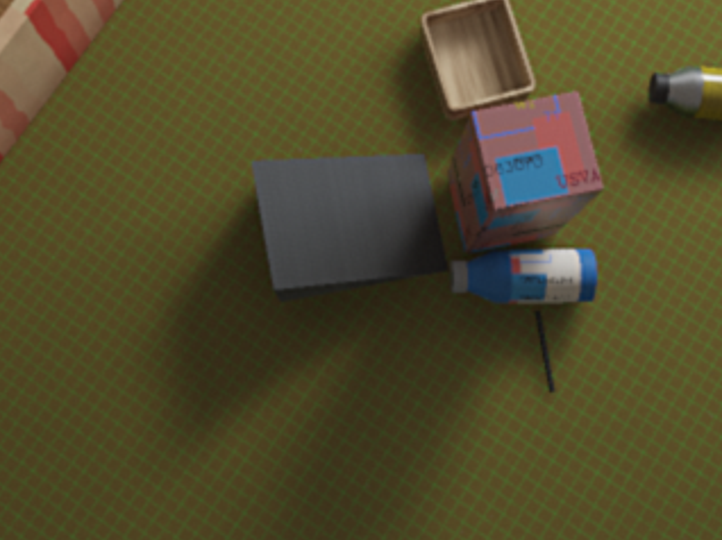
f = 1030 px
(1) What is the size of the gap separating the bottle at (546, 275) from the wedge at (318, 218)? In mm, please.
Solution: 10 mm
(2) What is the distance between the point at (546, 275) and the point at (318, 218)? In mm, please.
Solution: 217 mm
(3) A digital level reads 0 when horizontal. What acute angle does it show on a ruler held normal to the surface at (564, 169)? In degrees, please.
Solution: 90 degrees
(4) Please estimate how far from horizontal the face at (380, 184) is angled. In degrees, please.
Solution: 29 degrees
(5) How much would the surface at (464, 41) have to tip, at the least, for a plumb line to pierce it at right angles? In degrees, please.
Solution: 0 degrees
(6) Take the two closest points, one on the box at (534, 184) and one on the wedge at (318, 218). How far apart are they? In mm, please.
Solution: 18 mm
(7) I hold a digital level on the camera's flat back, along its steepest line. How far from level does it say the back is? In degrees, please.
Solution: 9 degrees
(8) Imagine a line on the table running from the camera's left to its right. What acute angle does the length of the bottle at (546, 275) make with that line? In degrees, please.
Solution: 0 degrees
